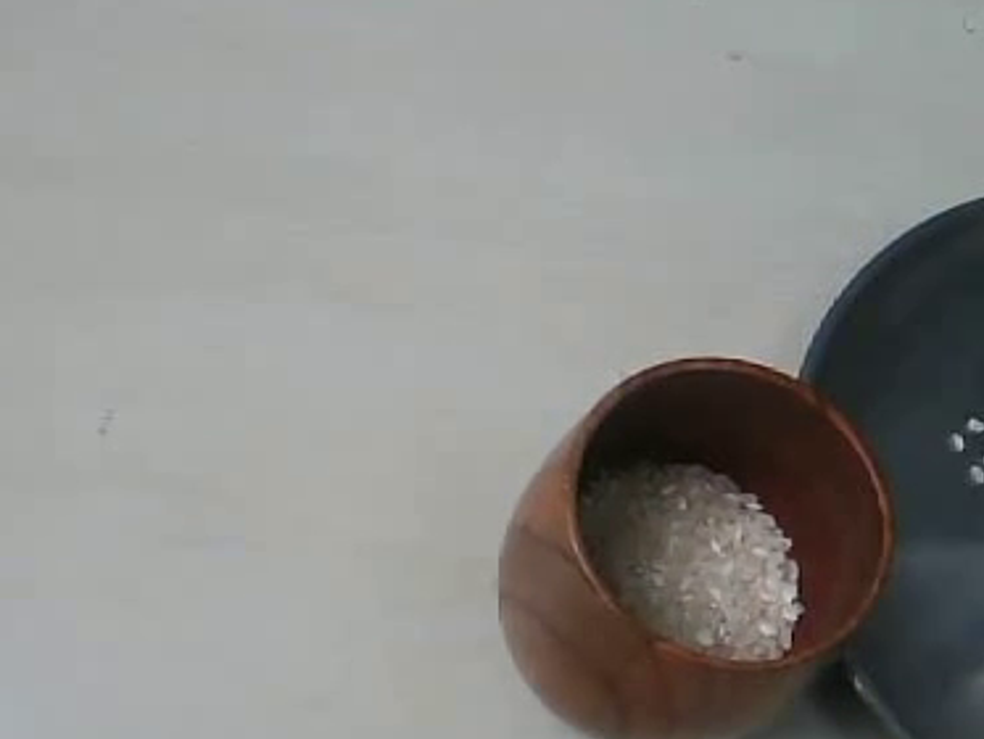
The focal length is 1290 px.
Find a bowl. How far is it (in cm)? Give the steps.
Location: (634, 690)
Edges: (547, 706), (833, 406)
Size in the image = √((833 − 547)² + (706 − 406)²) = 414 px
Physical size ≈ 8.8 cm
Depth = focal length × physical size ÷ size in the image = 1290 × 8.8 ÷ 414 = 27.4 cm
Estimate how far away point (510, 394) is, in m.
0.343
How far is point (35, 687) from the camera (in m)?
0.297
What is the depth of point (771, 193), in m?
0.380
